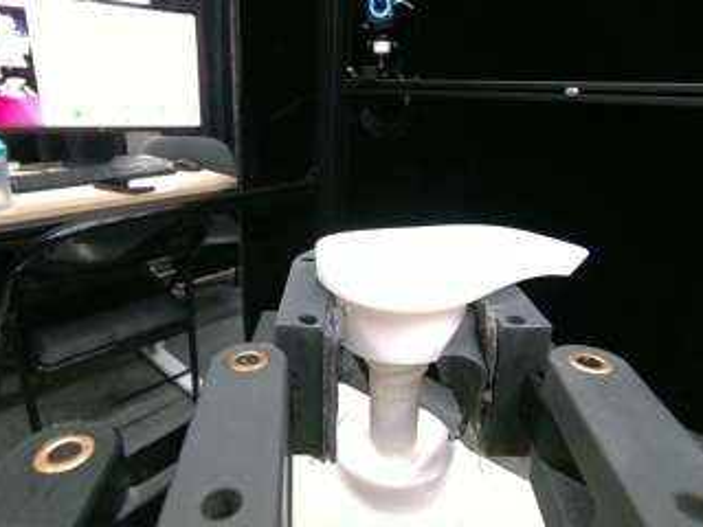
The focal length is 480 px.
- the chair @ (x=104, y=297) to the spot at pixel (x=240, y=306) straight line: 0.95 metres
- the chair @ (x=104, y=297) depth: 1.26 metres
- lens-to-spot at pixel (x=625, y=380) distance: 0.07 metres
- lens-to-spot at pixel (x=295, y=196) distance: 1.34 metres
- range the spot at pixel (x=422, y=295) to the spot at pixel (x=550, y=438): 0.03 metres
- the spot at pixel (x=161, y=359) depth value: 1.70 metres
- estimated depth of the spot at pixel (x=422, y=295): 0.08 metres
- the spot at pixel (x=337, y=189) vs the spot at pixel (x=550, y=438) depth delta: 1.32 metres
